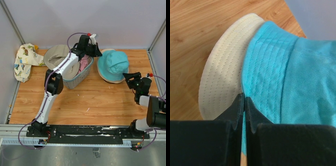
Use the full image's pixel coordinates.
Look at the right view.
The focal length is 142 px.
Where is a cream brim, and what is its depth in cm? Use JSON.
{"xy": [223, 77], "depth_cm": 15.3}
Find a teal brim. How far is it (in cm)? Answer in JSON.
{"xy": [272, 75], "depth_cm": 15.0}
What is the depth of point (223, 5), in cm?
35.6
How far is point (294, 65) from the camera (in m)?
0.151
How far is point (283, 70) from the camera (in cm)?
15.1
